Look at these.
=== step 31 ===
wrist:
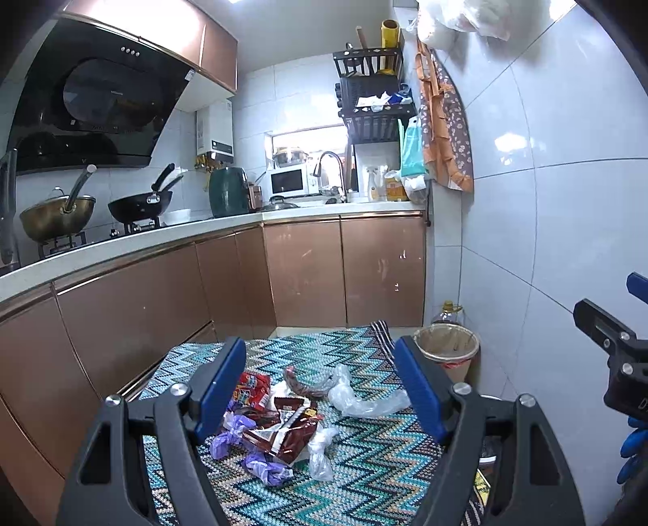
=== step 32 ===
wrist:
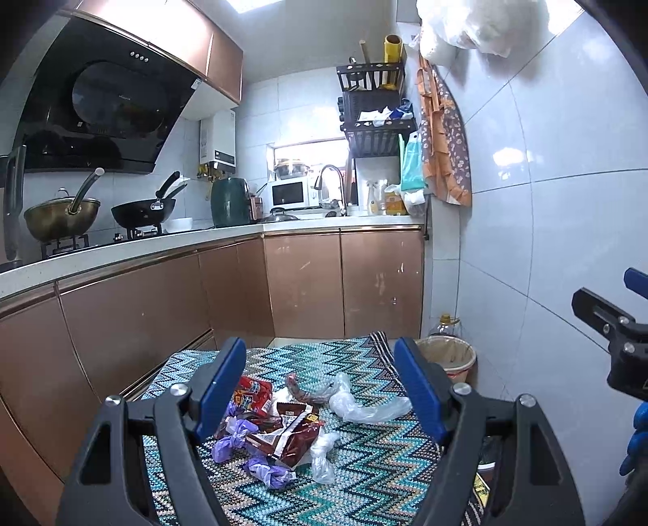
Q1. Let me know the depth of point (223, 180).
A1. 1380 mm

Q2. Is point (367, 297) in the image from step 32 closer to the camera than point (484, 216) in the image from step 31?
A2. no

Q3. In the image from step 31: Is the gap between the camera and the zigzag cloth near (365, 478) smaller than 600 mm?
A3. yes

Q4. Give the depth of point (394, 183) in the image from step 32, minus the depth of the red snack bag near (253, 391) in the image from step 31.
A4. 1366 mm

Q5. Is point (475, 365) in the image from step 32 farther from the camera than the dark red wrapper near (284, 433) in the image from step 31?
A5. yes

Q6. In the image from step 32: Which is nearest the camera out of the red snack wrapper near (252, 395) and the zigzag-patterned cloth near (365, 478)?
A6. the zigzag-patterned cloth

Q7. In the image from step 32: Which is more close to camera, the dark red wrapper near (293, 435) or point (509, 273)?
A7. the dark red wrapper near (293, 435)

